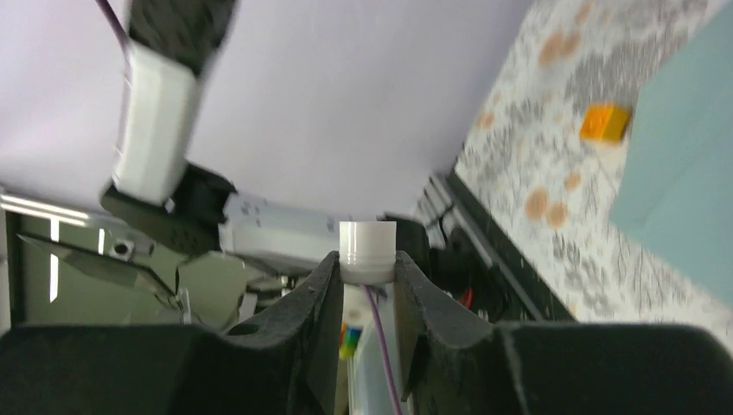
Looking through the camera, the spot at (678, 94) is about 30 cm away.
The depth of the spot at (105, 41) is 63 cm.
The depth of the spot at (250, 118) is 72 cm.
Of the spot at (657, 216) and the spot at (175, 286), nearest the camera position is the spot at (657, 216).
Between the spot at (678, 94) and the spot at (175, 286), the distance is 95 cm.
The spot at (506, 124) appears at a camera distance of 55 cm.
